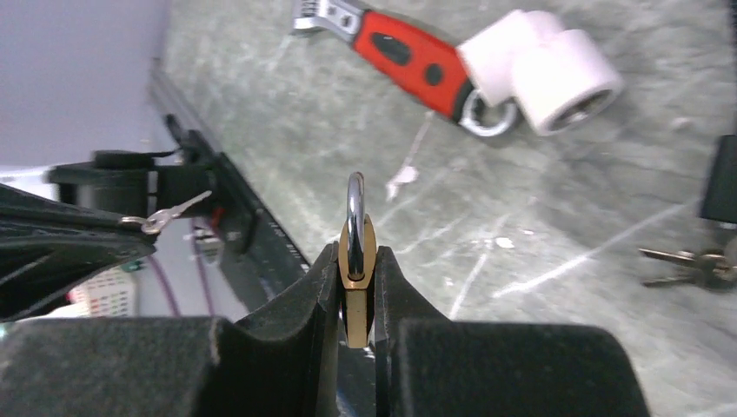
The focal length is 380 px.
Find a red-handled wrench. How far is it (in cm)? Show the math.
Pixel: (408, 54)
Edge pixels: (393, 81), (423, 30)
Size in the image = sqrt((423 - 393)**2 + (81 - 30)**2) = 59 px
Physical size ~ 3.4 cm
Depth = focal length * physical size / size in the image = 380 * 3.4 / 59 = 21.9 cm
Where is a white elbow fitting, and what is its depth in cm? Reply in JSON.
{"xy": [535, 62], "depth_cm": 15.8}
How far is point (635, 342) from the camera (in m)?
0.17
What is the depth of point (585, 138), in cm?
17.9
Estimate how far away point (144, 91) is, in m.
0.63
